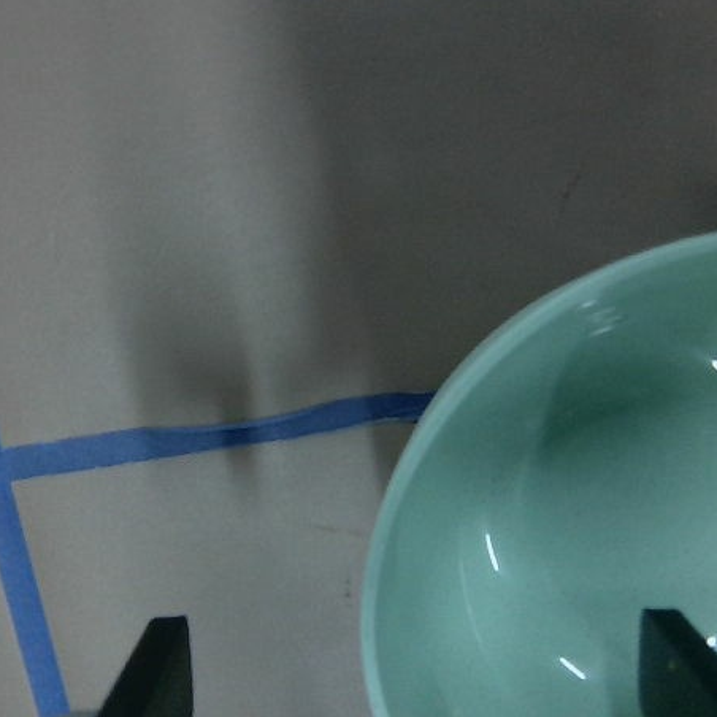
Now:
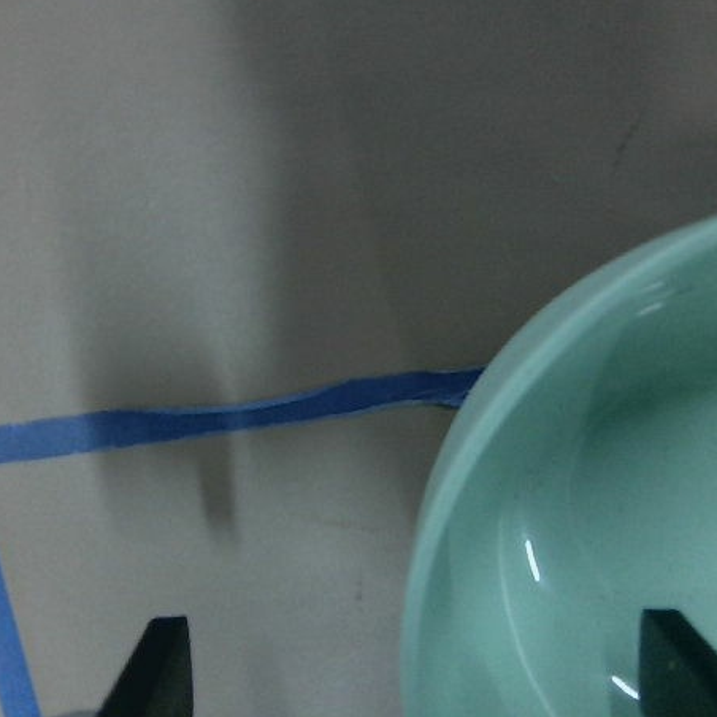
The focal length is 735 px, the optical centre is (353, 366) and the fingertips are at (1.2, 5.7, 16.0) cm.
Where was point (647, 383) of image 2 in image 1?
[592, 400]
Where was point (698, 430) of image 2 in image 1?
[645, 442]
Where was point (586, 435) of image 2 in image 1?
[538, 445]
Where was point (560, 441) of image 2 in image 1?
[515, 451]
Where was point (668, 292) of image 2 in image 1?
[604, 320]
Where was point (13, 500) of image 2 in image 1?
[44, 509]
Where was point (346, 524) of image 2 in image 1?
[335, 528]
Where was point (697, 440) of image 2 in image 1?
[644, 450]
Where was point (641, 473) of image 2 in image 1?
[590, 479]
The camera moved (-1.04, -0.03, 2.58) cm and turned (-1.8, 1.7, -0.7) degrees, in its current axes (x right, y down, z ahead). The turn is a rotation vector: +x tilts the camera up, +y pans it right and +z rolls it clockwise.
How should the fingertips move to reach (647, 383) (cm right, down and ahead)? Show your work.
Match in image 1: (592, 400)
Lens distortion: small
Without the rotation = (592, 400) rotated by (1.8, -1.7, 0.7) degrees = (568, 379)
Parallax in x = 568 - 647 = -79 px
Pixels from centre = 568 - 353 = 215 px
Depth = (focal length × move right - pixels from centre × move ahead) / parallax = (735 × (-1.04) - 215 × 2.58) / (-79) = (-764.4 - 554.7) / (-79) = -1319.1 / (-79) = 16.7 cm
Right of the camera = (x - centre x) × depth / focal length = (647 - 353) × 16.7 / 735 = 6.7 cm
Down from the camera = (y - centre y) × depth / focal length = (383 - 366) × 16.7 / 735 = 0.4 cm
From the fingertips = (right, down, depth) - fingertips = (6.7, 0.4, 16.7) - (1.2, 5.7, 16.0) = (5.5, -5.3, 0.7) cm
Would the fingertips close on that exact spot? no
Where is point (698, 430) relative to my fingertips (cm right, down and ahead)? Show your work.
Match in image 1: (645, 442)
Lens distortion: small
Without the rotation = (645, 442) rotated by (1.8, -1.7, 0.7) degrees = (618, 421)
Parallax in x = 618 - 698 = -80 px
Pixels from centre = 618 - 353 = 265 px
Depth = (focal length × move right - pixels from centre × move ahead) / parallax = (735 × (-1.04) - 265 × 2.58) / (-80) = (-764.4 - 683.7) / (-80) = -1448.1 / (-80) = 18.1 cm
Right of the camera = (x - centre x) × depth / focal length = (698 - 353) × 18.1 / 735 = 8.5 cm
Down from the camera = (y - centre y) × depth / focal length = (430 - 366) × 18.1 / 735 = 1.6 cm
From the fingertips = (right, down, depth) - fingertips = (8.5, 1.6, 18.1) - (1.2, 5.7, 16.0) = (7.3, -4.1, 2.1) cm
Would the fingertips close on that exact spot? no
